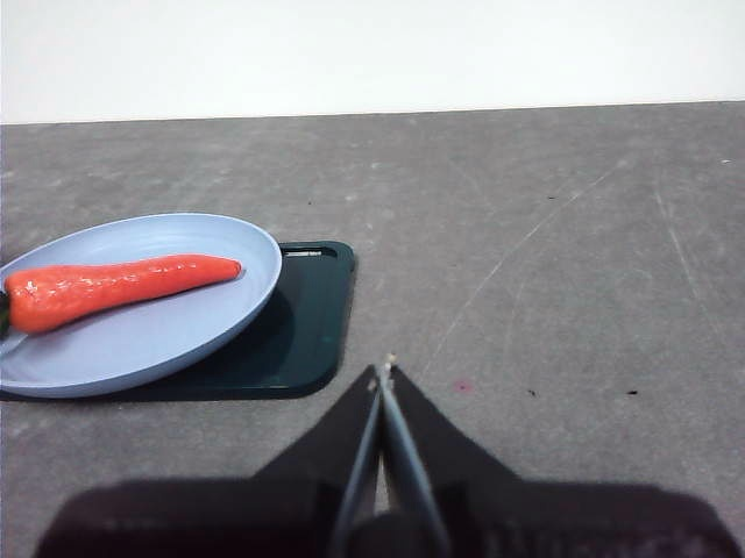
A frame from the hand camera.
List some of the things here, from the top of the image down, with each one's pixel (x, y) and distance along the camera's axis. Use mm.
1. red pepper: [40, 299], 314 mm
2. light blue plate: [135, 344], 322 mm
3. dark green tray: [293, 347], 318 mm

